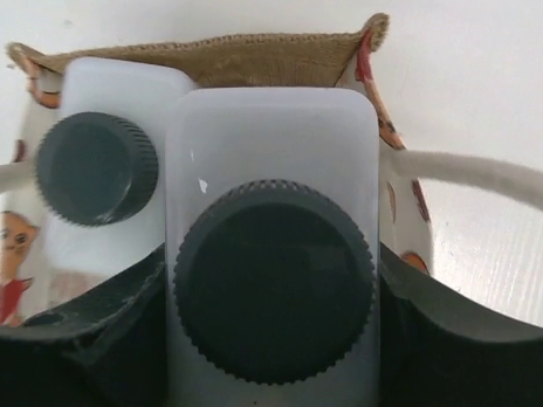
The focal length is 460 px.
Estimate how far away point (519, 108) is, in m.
0.308
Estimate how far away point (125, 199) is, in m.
0.141
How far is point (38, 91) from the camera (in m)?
0.177
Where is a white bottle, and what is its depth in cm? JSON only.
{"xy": [98, 161], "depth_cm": 14.1}
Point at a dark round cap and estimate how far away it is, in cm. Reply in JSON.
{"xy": [275, 276], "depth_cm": 8.7}
